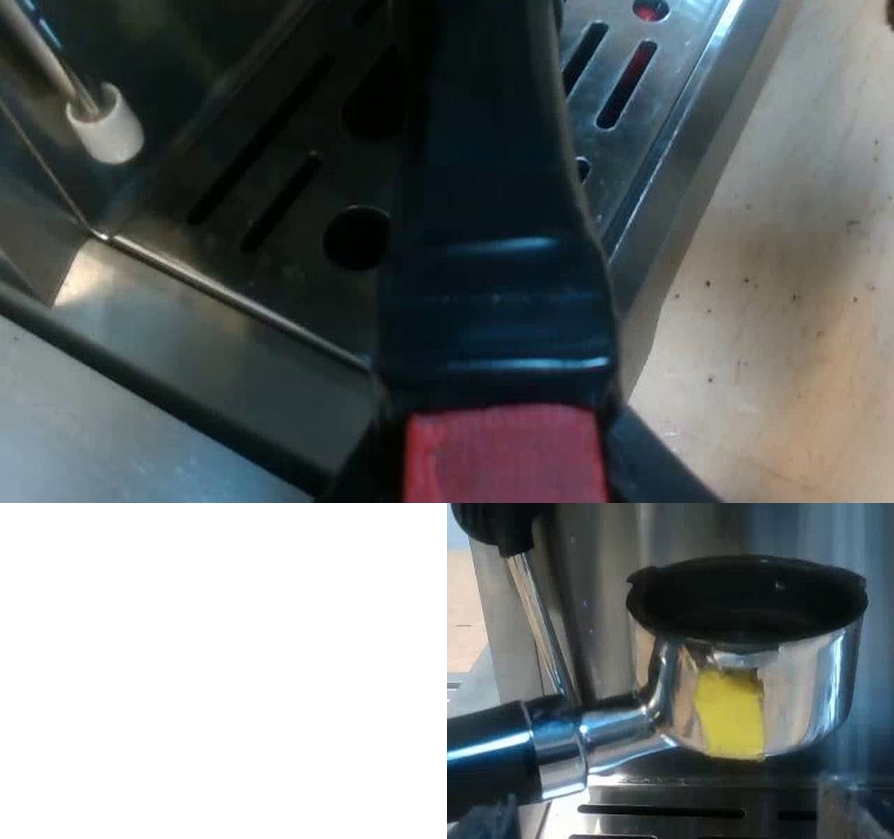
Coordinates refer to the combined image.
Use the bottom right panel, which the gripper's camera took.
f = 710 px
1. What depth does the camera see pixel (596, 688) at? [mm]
The estimated depth of pixel (596, 688) from the camera is 277 millimeters.
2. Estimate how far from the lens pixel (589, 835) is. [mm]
Pixel (589, 835) is at a depth of 272 millimeters.
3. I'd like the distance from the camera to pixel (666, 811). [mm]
The photo places pixel (666, 811) at a depth of 280 millimeters.
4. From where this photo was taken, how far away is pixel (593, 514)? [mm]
The camera is separated from pixel (593, 514) by 246 millimeters.
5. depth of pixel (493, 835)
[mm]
In this image, the depth of pixel (493, 835) is roughly 99 millimeters.
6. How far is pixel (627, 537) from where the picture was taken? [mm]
Seen from the camera, pixel (627, 537) lies at a depth of 249 millimeters.
